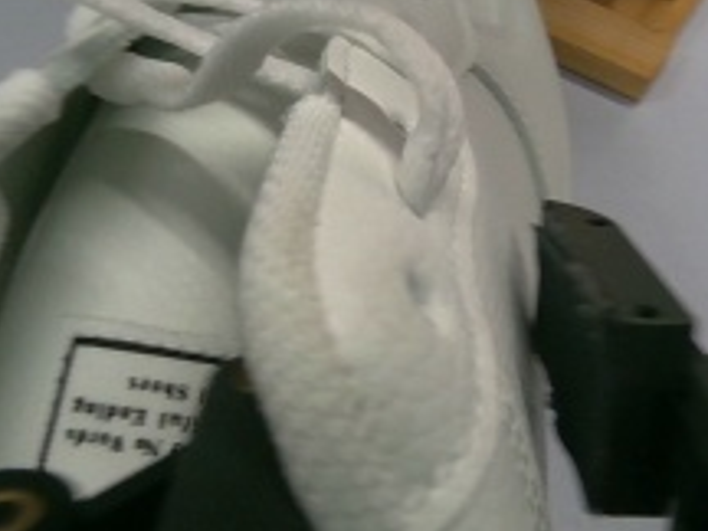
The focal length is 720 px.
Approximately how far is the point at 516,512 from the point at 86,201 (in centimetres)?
7.5

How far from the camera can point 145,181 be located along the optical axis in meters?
0.11

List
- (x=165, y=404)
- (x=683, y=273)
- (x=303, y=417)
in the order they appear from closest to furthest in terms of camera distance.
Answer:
(x=303, y=417) → (x=165, y=404) → (x=683, y=273)

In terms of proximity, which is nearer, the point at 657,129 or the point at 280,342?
the point at 280,342

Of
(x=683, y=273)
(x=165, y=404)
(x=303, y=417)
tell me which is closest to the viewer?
(x=303, y=417)

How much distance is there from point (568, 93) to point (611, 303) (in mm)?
141

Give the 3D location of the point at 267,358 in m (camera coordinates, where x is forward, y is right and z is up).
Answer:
(0.069, -0.008, -0.009)

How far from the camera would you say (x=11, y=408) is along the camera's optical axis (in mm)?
96

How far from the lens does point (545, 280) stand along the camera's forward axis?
0.292 ft

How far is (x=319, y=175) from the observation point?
0.08m

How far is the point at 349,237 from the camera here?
0.253 ft

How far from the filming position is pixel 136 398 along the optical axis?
0.10 metres

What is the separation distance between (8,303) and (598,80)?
6.46 inches

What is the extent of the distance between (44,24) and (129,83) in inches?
5.32

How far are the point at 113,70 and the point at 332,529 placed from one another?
0.267 ft

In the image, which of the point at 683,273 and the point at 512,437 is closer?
the point at 512,437

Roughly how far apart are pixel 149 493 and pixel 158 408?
0.03 metres

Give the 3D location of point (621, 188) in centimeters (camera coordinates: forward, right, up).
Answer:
(18.3, 7.1, 2.0)

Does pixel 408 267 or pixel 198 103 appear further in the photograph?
pixel 198 103

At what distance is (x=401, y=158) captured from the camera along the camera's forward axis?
0.09 m

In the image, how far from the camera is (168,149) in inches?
4.42

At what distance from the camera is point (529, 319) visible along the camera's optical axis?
0.09 m

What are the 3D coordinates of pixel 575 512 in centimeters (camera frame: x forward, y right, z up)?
(14.5, 4.5, -5.0)
